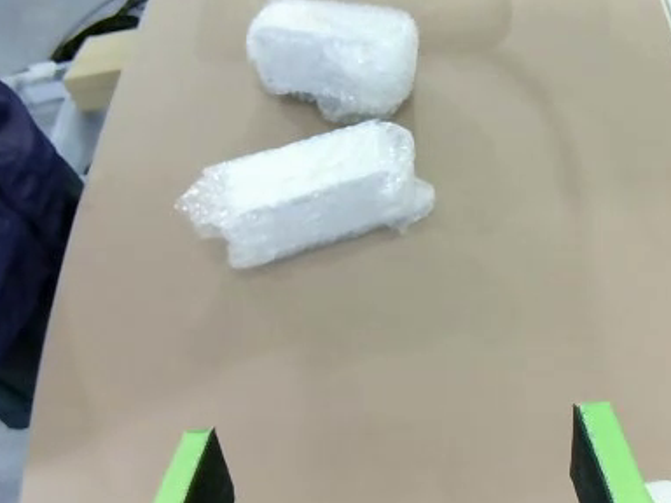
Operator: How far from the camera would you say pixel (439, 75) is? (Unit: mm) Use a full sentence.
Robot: Along the camera's viewing axis, pixel (439, 75) is 587 mm out.
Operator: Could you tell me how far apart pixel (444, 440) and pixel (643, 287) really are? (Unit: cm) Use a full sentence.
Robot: distance from pixel (444, 440) to pixel (643, 287) is roughly 20.0 cm
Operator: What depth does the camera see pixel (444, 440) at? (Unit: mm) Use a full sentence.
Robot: Relative to the camera, pixel (444, 440) sits at a depth of 438 mm.
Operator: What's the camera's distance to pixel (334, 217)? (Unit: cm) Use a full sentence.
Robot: The estimated depth of pixel (334, 217) from the camera is 48.7 cm.
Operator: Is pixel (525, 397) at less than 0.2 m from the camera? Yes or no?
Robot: No
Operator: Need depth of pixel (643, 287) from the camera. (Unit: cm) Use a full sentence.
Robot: Pixel (643, 287) lies at roughly 46.2 cm from the camera.
